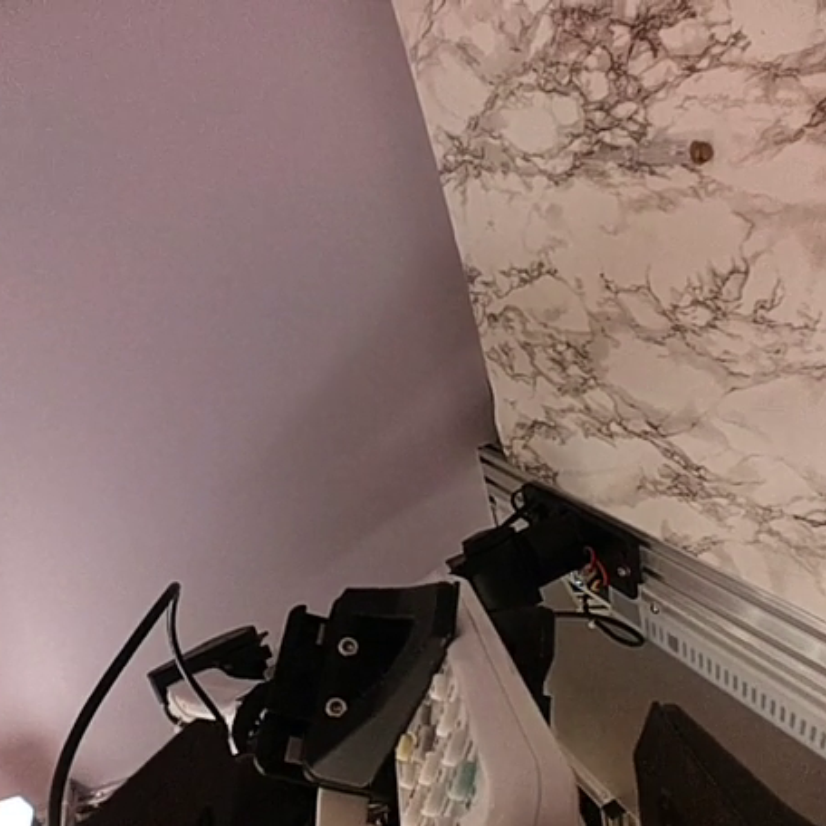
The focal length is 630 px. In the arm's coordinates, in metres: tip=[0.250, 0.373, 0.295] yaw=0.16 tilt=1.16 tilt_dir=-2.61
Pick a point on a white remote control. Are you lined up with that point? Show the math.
White remote control: at (518, 819)
Going straight down, the gripper lands: right of the image
Error right in the image ≈ 0.018 m (as if seen from straight overhead; perspective puts the point's pixel left of the landing spot)
Error up in the image ≈ -0.001 m
Image right, in the arm's axes = (cos(yaw), sin(yaw)) = (cos(0.16), sin(0.16)) = (0.987, 0.159)
Image up, in the arm's axes = (-sin(yaw), cos(yaw)) = (-0.159, 0.987)
Move = error right × image right + error up × image up = 0.018 × (0.987, 0.159) + (-0.001) × (-0.159, 0.987) = (0.018, 0.002) m
New position = tip + move = (0.250, 0.373) + (0.018, 0.002) = (0.268, 0.375) m
Length of the move = √(0.018² + 0.002²) = 0.018 m
Lined up (within 0.02 m)? 0.018 < 0.02, so yes
